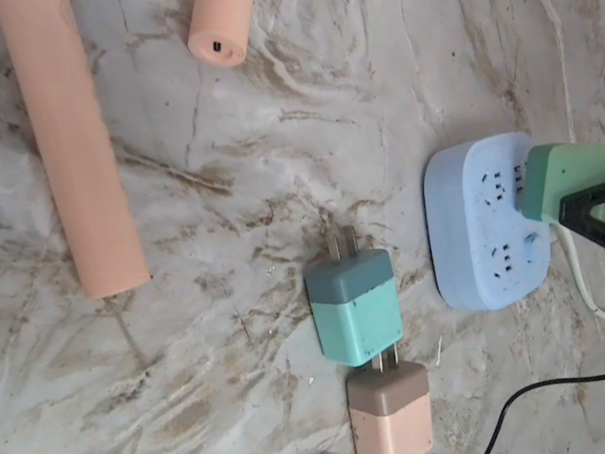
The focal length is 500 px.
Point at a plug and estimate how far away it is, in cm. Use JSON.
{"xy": [391, 403], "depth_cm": 25.2}
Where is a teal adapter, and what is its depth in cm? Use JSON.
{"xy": [351, 286], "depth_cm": 23.5}
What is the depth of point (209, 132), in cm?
22.0
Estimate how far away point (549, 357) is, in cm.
40.2
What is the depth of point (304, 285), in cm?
25.3
